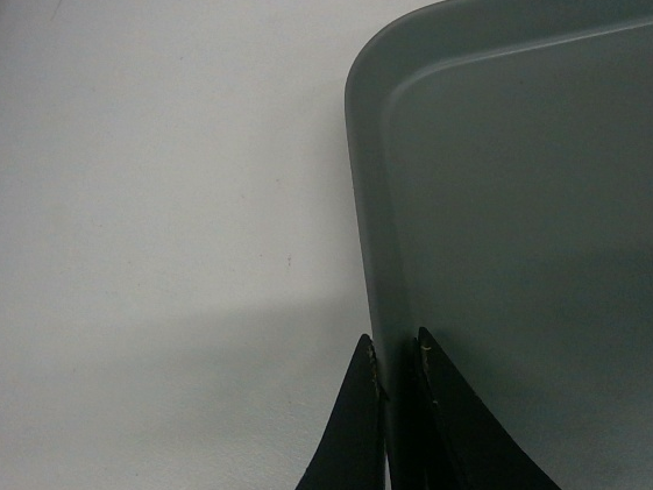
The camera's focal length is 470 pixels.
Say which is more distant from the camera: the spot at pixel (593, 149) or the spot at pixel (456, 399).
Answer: the spot at pixel (593, 149)
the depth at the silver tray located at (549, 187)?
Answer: about 12.0 cm
